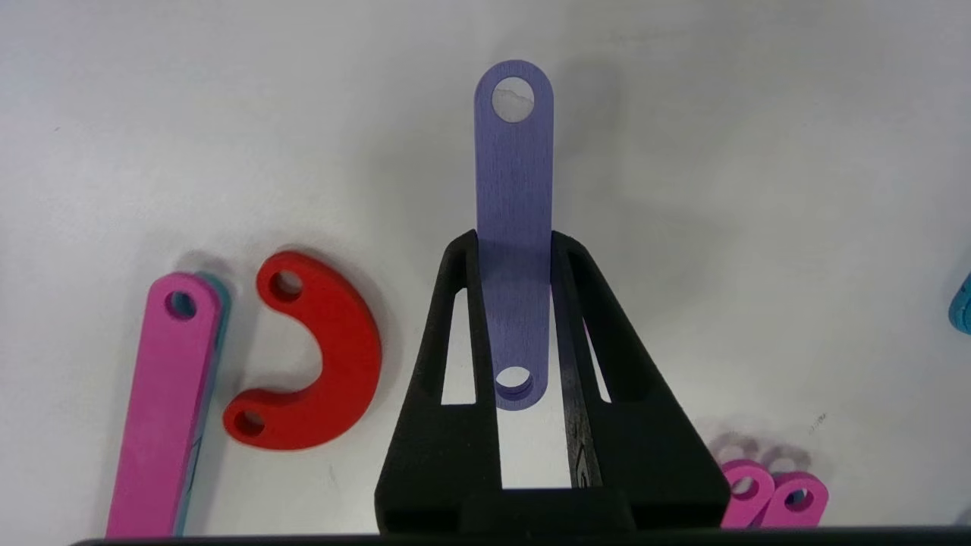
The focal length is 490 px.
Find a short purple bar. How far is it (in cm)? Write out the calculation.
Location: (513, 228)
Endpoints: (514, 61), (514, 410)
Apparent size = 410 - 61 = 349 px
Physical size ~ 9.1 cm
Distance = focal length * physical size / apparent size = 490 * 9.1 / 349 = 12.8 cm
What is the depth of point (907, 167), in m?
0.145
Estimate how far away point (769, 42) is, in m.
0.136
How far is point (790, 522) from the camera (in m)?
0.167
